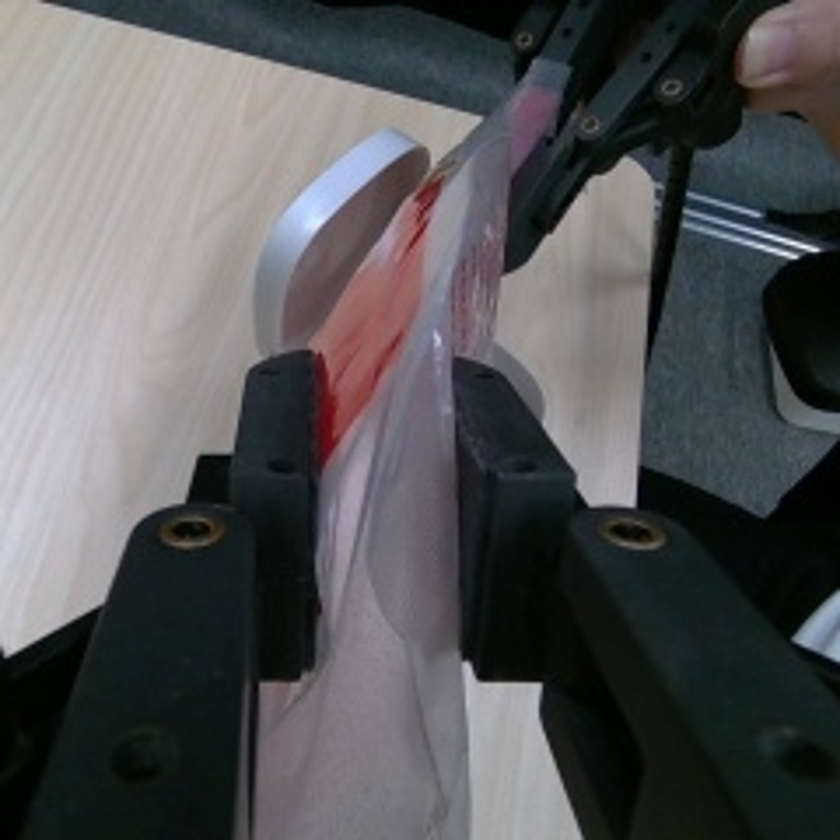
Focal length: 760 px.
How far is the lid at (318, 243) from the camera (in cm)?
22.7
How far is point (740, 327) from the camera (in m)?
1.203
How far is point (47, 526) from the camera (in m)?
0.345
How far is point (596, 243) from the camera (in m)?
0.447
